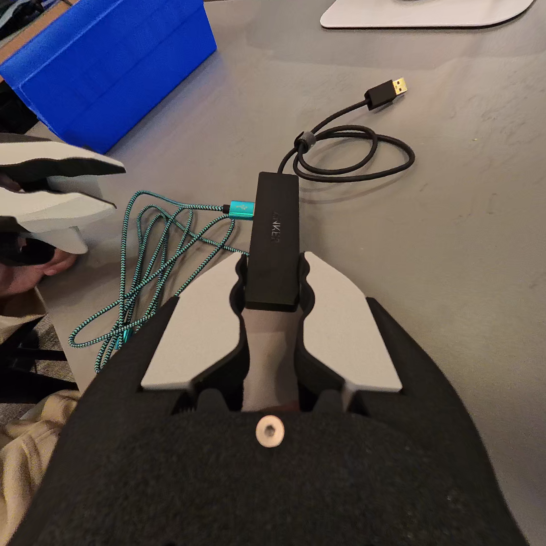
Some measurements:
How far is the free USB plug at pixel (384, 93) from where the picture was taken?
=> ~20.8 centimetres
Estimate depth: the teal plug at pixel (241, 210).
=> ~15.8 centimetres
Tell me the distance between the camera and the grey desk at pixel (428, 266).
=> ~14.9 centimetres
